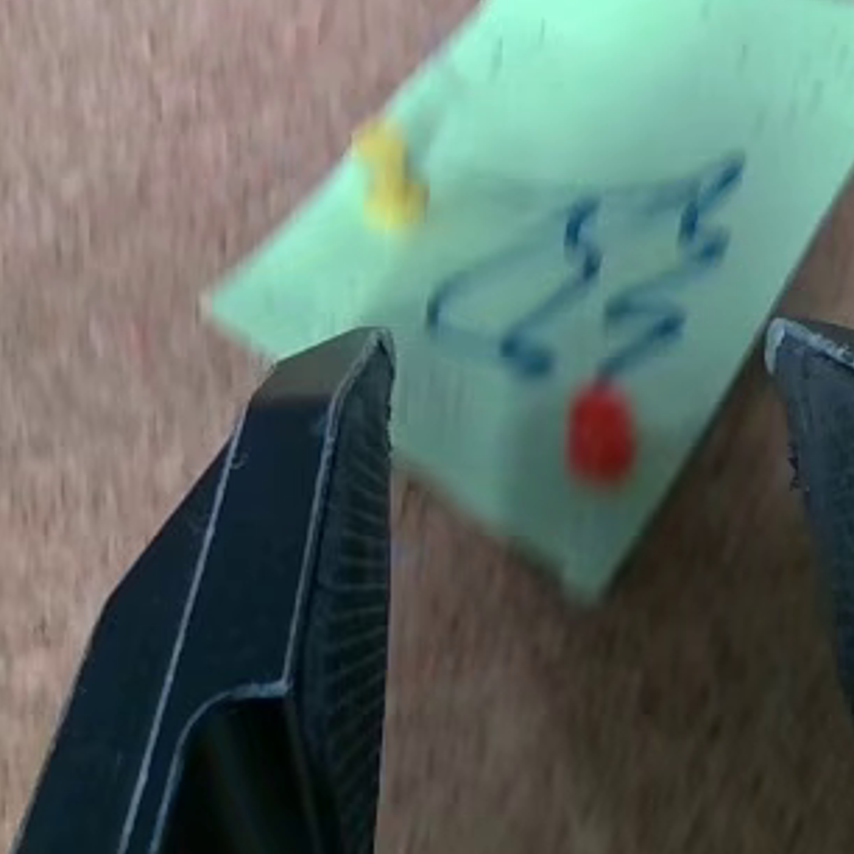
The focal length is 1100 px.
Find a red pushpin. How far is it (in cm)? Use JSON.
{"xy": [601, 431], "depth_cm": 11.7}
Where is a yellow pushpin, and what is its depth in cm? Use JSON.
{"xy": [378, 146], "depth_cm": 13.5}
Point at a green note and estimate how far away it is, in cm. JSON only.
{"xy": [637, 132], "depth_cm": 13.4}
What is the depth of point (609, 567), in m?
0.110
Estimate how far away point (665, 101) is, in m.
0.136
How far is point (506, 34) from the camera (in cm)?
14.4
